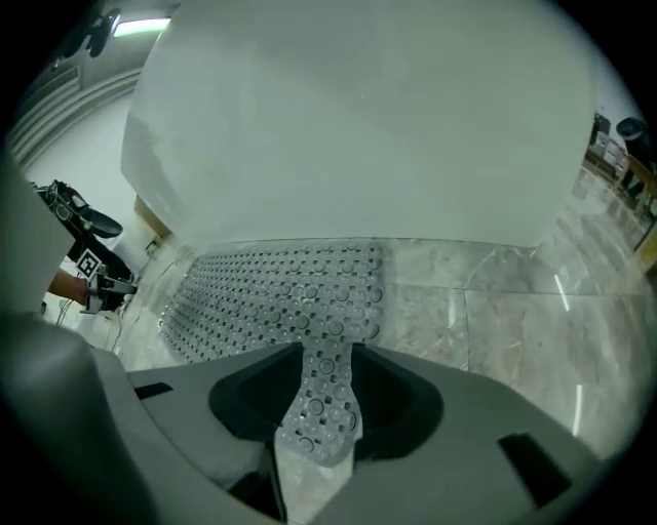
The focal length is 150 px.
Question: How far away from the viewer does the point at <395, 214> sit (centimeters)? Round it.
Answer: ~28 centimeters

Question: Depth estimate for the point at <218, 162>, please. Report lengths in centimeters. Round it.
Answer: ~26 centimeters

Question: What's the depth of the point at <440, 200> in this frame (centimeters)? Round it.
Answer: ~23 centimeters

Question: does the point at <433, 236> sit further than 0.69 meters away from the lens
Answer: no

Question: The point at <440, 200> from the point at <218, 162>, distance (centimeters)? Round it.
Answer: ~46 centimeters

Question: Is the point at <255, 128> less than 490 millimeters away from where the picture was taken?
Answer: yes

